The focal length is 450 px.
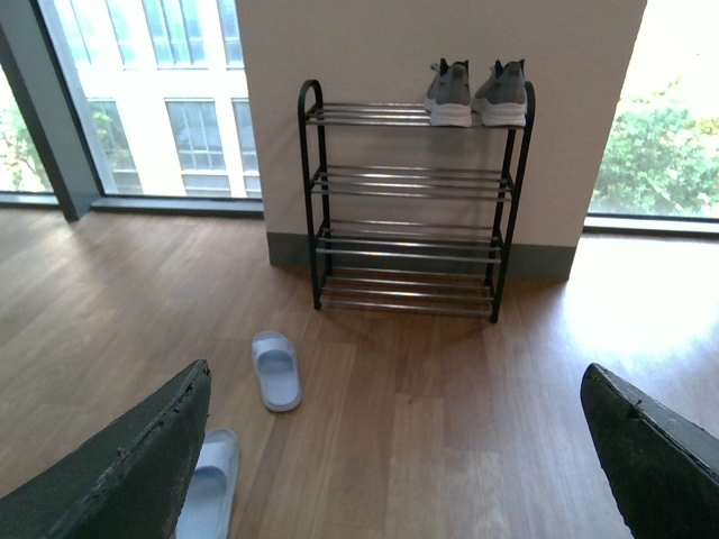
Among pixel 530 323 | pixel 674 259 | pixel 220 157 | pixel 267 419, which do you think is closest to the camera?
pixel 267 419

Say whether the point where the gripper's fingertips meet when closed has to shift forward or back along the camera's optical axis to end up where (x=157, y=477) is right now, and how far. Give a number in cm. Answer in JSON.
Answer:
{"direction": "back", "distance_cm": 2.3}

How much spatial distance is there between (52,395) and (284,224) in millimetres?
712

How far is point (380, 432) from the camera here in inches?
33.34

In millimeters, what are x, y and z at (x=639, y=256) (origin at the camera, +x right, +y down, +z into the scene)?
(905, -59, 1434)

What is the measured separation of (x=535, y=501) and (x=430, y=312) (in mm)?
516

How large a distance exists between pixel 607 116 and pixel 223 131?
1296 millimetres

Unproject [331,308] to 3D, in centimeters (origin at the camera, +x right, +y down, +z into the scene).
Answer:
(-7.3, 8.8, 117.2)

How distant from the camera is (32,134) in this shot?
61.38 inches

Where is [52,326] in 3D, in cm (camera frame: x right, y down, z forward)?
(-75.5, 12.7, 108.8)

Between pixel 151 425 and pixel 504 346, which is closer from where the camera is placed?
pixel 151 425

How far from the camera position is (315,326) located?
1.106 metres

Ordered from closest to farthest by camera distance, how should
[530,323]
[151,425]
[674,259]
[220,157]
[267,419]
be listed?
[151,425], [267,419], [530,323], [674,259], [220,157]

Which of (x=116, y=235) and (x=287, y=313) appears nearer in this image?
(x=287, y=313)

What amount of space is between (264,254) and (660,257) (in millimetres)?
1267

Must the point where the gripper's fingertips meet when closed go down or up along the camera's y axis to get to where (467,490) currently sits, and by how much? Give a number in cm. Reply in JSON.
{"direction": "down", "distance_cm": 34.3}

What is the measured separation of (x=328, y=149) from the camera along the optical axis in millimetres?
1199

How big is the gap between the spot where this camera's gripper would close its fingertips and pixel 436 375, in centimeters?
90.8

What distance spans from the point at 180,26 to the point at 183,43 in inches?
2.06

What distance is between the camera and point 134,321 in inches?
43.76

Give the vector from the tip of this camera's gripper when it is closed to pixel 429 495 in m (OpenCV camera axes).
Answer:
(0.109, 0.349, 0.646)

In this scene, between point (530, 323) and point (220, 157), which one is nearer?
point (530, 323)

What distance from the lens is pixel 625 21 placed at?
3.187 ft

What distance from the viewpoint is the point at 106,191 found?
1809 millimetres

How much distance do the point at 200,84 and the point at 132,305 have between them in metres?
0.902

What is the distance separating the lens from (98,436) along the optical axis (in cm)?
7.4

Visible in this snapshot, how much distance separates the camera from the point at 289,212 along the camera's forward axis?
131.5cm
